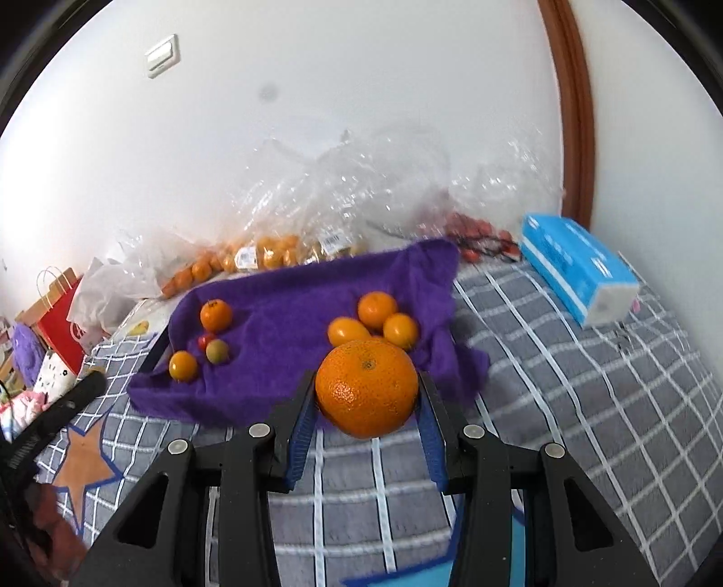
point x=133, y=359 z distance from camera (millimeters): 302
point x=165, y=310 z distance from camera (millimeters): 402
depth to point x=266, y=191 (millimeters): 414
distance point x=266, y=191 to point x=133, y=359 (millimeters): 346
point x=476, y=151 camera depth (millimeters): 423
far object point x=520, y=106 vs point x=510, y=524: point x=520, y=106
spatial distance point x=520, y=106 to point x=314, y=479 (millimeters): 625
